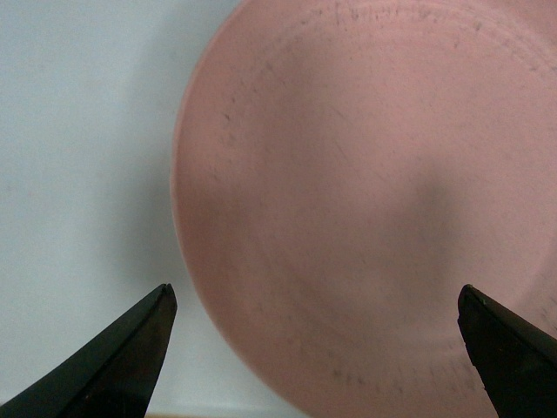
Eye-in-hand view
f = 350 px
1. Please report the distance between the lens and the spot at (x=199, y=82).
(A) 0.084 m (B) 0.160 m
(B)
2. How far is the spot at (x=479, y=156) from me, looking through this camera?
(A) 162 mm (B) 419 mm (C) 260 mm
(A)
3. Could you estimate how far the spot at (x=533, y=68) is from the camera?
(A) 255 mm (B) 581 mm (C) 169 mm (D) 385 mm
(C)
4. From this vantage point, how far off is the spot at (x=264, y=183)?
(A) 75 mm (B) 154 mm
(B)
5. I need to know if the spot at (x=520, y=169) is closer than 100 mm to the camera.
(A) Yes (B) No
(B)
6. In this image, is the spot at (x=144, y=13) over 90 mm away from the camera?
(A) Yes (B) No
(A)
